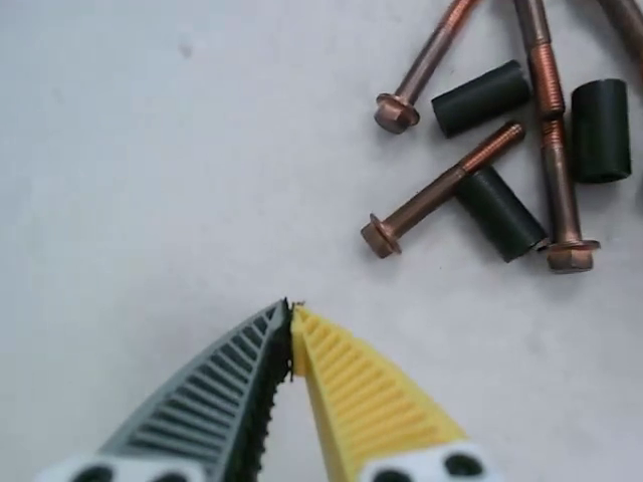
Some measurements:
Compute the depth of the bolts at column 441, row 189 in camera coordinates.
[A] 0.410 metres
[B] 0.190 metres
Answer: [B]
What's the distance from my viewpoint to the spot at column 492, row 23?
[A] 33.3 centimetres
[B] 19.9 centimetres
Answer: [B]
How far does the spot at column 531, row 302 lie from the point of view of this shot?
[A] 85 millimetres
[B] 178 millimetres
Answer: [B]
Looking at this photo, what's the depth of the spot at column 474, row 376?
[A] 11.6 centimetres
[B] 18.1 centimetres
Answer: [B]
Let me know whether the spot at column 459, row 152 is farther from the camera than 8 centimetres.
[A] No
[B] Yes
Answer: [B]
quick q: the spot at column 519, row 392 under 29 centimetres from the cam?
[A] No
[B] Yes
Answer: [B]
